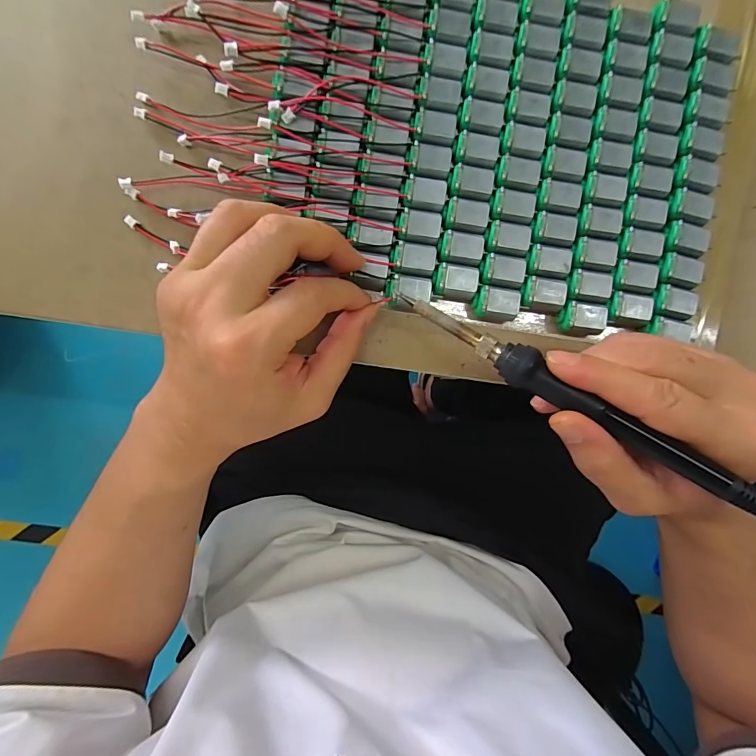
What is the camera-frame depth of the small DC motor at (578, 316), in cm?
25.2
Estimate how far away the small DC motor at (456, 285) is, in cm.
24.7
